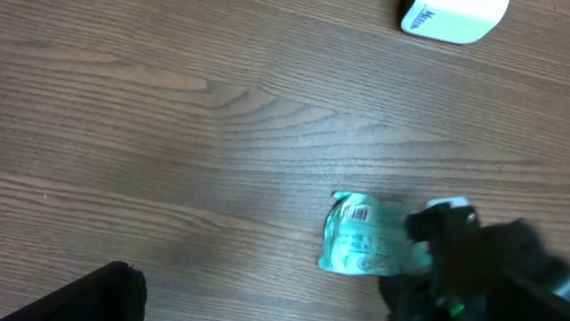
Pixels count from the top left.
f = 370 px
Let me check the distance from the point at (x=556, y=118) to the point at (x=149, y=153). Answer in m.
I get 0.441 m.
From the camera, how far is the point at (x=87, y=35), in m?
It's roughly 0.353 m from the lens.
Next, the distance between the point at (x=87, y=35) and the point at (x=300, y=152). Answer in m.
Around 0.227 m.
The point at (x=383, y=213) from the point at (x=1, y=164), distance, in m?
Around 0.357 m, point to point.
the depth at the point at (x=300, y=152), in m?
It's 0.366 m away.
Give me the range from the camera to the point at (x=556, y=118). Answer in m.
I'd estimate 0.395 m.
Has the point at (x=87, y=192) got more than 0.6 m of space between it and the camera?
nope
